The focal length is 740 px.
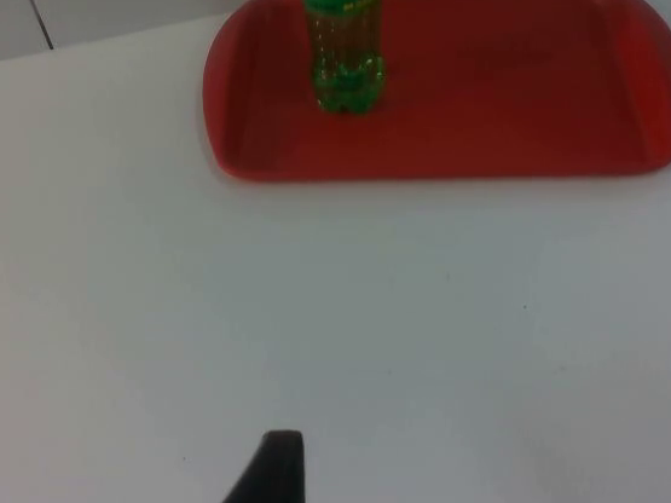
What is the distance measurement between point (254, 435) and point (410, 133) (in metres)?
0.282

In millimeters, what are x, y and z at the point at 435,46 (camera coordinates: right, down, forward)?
(90, -183, 674)

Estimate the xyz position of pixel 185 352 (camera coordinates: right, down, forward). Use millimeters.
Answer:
(-97, 65, 477)

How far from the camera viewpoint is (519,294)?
19.28 inches

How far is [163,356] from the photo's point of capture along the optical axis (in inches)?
18.73

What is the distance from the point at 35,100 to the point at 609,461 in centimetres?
55.1

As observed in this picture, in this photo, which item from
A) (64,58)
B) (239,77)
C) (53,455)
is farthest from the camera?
(64,58)

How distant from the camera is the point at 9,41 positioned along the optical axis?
69.6cm

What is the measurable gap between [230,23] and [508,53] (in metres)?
0.248

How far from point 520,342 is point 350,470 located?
0.445 feet

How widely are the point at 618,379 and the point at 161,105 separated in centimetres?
43.2

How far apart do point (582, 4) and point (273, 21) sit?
0.283 metres

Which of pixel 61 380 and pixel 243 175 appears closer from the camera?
pixel 61 380

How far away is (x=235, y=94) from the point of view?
2.047 feet

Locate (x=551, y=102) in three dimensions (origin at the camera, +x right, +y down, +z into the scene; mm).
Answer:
(175, -120, 611)

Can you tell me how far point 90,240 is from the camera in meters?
0.549

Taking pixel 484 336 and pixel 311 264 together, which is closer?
pixel 484 336

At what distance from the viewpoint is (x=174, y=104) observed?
0.651m

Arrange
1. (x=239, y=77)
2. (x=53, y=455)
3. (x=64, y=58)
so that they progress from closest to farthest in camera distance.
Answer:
(x=53, y=455)
(x=239, y=77)
(x=64, y=58)

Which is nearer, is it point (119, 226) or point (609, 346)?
point (609, 346)

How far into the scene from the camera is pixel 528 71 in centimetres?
63.9

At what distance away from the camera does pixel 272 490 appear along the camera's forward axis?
93 mm

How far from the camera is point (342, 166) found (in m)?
0.579
